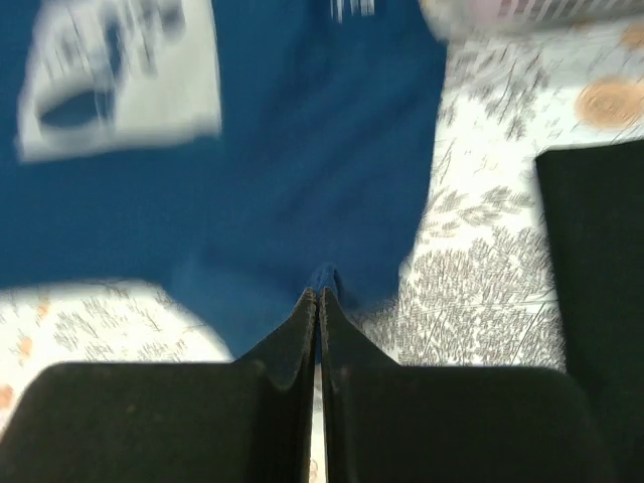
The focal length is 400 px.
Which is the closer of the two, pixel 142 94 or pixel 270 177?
pixel 270 177

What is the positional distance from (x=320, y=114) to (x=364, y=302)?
0.148m

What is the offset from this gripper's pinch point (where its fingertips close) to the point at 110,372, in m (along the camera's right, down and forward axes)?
(-0.017, -0.008, -0.115)

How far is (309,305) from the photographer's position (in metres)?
0.123

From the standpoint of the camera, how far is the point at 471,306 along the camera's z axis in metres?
0.253

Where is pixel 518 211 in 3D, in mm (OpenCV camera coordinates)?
(130, -23, 260)

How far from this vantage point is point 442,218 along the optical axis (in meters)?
0.272

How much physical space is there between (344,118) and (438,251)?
0.400ft

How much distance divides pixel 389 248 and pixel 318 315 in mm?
166

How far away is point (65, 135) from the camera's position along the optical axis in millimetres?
347

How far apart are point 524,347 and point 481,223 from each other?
8.3cm

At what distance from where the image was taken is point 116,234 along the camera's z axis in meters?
0.325

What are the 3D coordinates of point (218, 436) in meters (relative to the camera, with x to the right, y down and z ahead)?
(-0.008, 0.015, 0.031)

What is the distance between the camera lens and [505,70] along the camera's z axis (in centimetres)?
28.7

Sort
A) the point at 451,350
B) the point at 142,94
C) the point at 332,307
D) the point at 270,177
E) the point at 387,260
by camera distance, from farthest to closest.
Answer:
the point at 142,94 > the point at 270,177 > the point at 387,260 > the point at 451,350 > the point at 332,307

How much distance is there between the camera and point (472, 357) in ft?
0.804

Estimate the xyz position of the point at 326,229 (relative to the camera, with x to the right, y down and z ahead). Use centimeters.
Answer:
(0.3, -1.2, 28.5)

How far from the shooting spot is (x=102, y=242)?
327 millimetres

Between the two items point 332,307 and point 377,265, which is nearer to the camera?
point 332,307

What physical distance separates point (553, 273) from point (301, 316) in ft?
0.622

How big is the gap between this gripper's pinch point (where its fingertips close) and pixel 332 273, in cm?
11.8

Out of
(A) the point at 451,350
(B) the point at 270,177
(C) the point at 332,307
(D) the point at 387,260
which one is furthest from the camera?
(B) the point at 270,177

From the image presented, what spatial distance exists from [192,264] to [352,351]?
240mm

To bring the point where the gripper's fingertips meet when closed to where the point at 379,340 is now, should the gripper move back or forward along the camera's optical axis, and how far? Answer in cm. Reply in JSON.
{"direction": "forward", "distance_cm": 11.3}

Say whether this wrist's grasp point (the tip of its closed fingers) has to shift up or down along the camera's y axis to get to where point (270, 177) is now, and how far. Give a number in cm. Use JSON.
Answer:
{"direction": "up", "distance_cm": 7.2}

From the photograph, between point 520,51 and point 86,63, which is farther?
point 86,63

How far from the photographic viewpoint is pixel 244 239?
29.7cm
